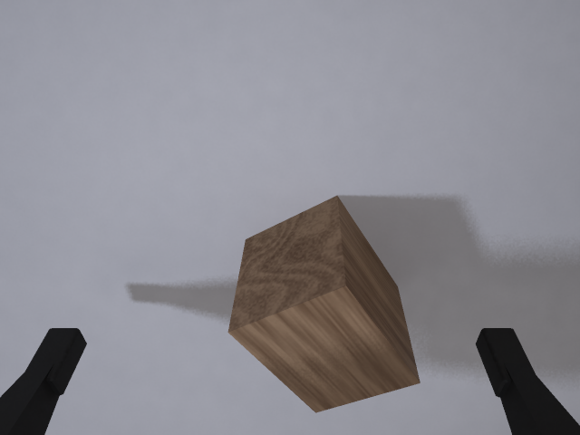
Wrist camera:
Where along the depth axis is the block located at column 323, row 310, counting from the camera, in centimeters?
8.5 centimetres
Where along the depth axis is the spot at pixel column 427, row 279, counting from the camera, in centimeters?
12.2 centimetres
Where along the depth axis is the spot at pixel column 430, row 8, counting from the camera, in centimeters?
7.9 centimetres
Where along the depth axis is the spot at pixel column 466, row 316, counting from the camera, in centimeters?
13.1 centimetres
Where along the depth axis is the spot at pixel column 62, row 324, counting from the camera, in centimeters?
14.1 centimetres
Where along the depth axis is the spot at pixel column 116, row 156, counting from the camera, in centimeters?
10.1 centimetres
